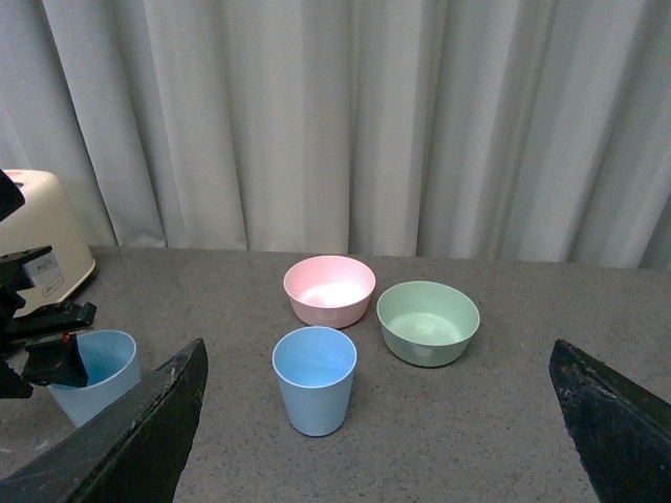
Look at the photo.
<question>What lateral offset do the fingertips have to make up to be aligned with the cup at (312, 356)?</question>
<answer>32 mm left</answer>
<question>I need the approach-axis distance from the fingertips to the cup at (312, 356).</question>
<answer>242 mm</answer>
